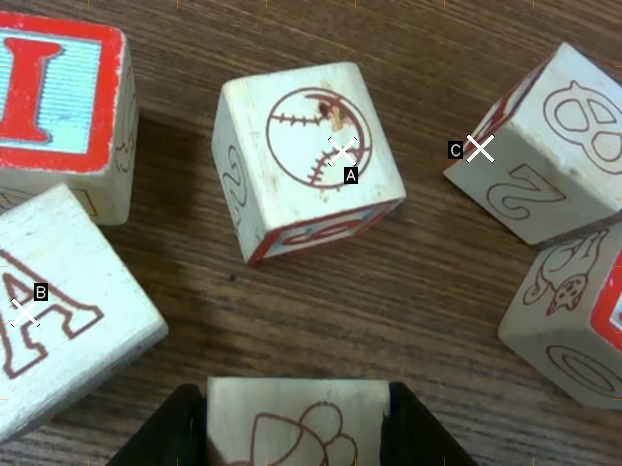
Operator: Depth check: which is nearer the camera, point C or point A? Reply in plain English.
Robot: Should be point A.
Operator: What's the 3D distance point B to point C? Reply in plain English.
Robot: I get 10.0 centimeters.
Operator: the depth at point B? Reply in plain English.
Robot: 8.0 centimeters.
